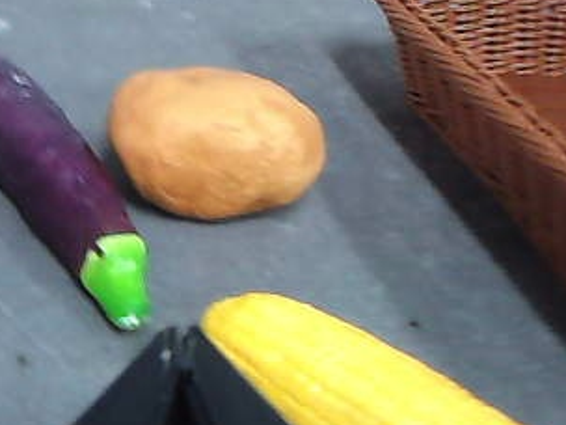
From the lens, the eggplant at column 36, row 174 is about 30.6 cm away.
The potato at column 216, row 138 is at a depth of 32.4 cm.
From the camera's viewpoint, the closer of pixel column 114, row 41 and pixel column 537, row 386 is pixel column 537, row 386.
Going straight from the potato at column 216, row 138 to pixel column 445, row 278 covers 11.2 cm.
Seen from the camera, pixel column 110, row 284 lies at a depth of 28.1 cm.
The distance from the camera to pixel column 512, row 312 is 35.0 cm.
Pixel column 97, row 375 sits 27.1 cm from the camera.
